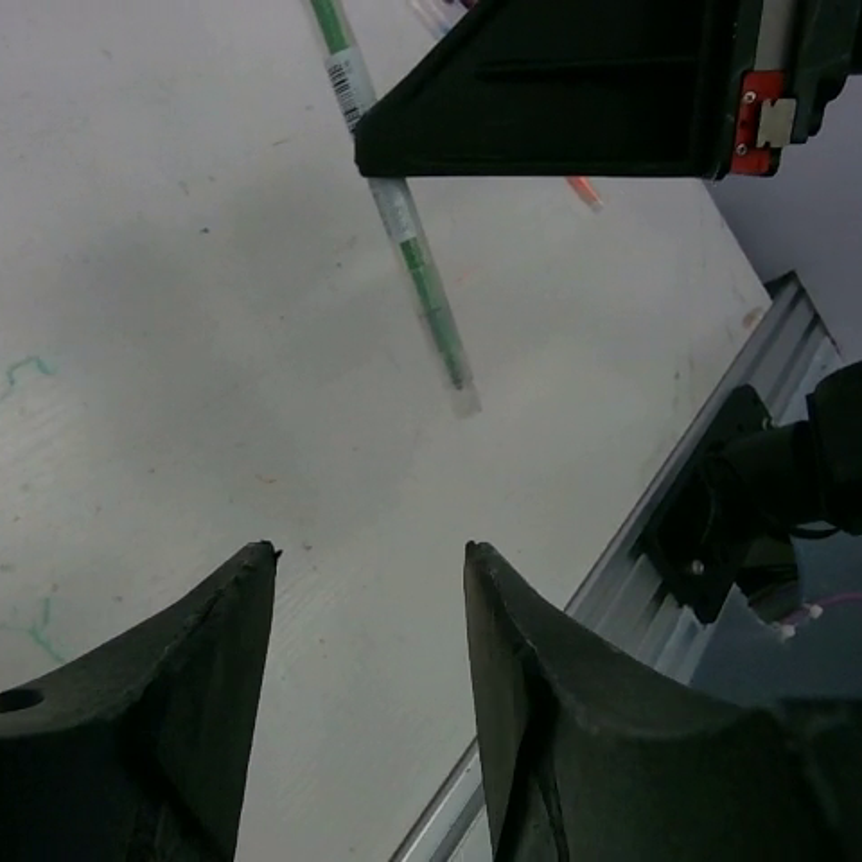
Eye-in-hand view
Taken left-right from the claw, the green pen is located 0.9 centimetres to the left.
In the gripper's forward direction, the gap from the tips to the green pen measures 10.5 centimetres.
